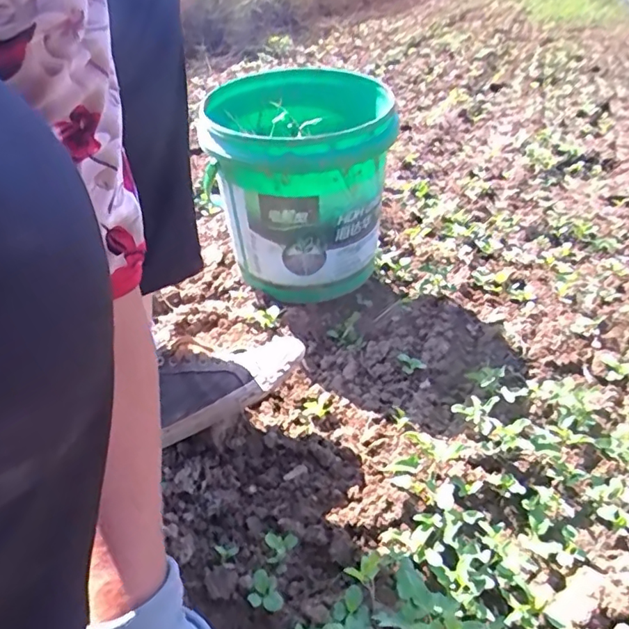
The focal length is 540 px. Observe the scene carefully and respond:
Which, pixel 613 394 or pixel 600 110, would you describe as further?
pixel 600 110

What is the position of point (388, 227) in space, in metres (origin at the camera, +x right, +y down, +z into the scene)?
(0.142, -0.167, 1.027)

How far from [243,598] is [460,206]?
0.893 metres

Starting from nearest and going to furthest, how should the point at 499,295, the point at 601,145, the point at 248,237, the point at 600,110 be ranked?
1. the point at 248,237
2. the point at 499,295
3. the point at 601,145
4. the point at 600,110

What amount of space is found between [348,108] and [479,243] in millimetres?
336

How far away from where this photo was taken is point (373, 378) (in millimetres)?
680

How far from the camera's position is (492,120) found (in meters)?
1.531

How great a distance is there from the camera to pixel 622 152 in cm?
125.4

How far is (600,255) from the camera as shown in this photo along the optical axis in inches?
36.06

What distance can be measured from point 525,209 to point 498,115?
0.576 m

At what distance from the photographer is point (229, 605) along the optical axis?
44.4cm

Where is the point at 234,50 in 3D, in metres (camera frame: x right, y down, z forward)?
(-0.331, -1.087, 2.211)

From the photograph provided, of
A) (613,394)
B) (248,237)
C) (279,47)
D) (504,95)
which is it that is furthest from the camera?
(279,47)

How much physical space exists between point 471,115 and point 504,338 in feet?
3.743

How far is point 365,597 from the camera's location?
1.443ft

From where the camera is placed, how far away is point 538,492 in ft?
1.727

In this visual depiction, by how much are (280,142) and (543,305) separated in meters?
0.451

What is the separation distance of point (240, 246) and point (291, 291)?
0.097 metres

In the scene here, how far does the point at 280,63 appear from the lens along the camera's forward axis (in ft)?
7.212

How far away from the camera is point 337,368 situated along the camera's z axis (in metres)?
0.688

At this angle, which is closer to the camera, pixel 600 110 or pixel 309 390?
pixel 309 390

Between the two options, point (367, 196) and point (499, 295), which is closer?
point (367, 196)

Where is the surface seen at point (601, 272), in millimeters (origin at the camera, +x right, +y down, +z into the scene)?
(465, -68, 871)
